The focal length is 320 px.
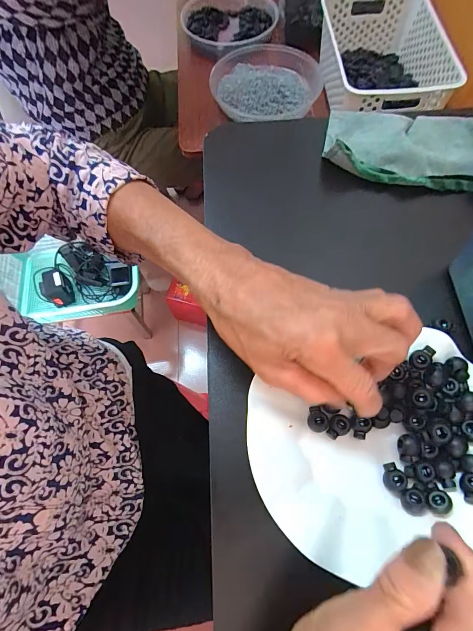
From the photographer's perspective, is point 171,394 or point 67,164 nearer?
point 67,164

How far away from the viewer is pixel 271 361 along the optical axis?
0.640ft

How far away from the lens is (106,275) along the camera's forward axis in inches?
38.08

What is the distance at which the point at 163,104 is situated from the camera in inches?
43.06

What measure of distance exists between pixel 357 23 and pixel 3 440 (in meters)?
0.964

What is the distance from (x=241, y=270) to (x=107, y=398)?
22.7cm

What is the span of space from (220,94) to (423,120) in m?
0.536

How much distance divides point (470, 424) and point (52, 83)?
96.5cm

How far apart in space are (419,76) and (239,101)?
381mm

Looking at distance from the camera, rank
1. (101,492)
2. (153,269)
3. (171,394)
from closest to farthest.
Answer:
1. (101,492)
2. (171,394)
3. (153,269)

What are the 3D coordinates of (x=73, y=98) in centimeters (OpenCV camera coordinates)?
(-37.2, -48.7, 79.3)

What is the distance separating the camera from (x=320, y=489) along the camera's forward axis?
221mm

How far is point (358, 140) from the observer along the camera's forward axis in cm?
36.8

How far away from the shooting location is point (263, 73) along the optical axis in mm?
771

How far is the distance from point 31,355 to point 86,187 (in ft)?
0.463

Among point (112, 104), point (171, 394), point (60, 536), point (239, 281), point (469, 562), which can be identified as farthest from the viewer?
point (112, 104)

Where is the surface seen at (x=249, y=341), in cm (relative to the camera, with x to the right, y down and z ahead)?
(0.8, 1.7, 19.4)

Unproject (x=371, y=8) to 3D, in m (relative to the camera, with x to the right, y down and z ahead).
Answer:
(0.281, -0.632, 0.733)

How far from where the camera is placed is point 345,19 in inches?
29.13

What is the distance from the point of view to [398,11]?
715 millimetres

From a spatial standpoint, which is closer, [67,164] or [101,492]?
[67,164]

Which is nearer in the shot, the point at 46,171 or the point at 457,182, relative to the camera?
the point at 46,171

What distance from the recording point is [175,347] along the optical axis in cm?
118.5
